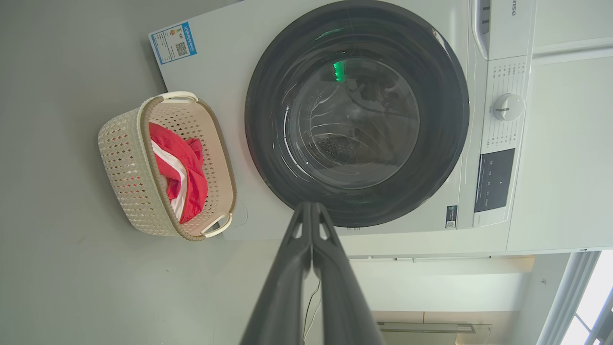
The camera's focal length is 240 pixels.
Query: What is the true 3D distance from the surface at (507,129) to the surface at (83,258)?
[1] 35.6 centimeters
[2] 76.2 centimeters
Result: [2] 76.2 centimeters
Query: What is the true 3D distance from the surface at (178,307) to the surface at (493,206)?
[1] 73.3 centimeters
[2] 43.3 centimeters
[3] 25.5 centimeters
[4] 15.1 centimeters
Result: [1] 73.3 centimeters
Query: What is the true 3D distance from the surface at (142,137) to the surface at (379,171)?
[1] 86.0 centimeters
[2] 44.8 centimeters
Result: [2] 44.8 centimeters
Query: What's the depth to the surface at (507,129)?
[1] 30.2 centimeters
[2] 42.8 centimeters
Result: [2] 42.8 centimeters
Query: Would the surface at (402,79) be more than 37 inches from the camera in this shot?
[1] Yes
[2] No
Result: [2] No
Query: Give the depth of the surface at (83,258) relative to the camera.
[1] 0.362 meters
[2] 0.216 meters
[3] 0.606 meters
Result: [1] 0.362 meters
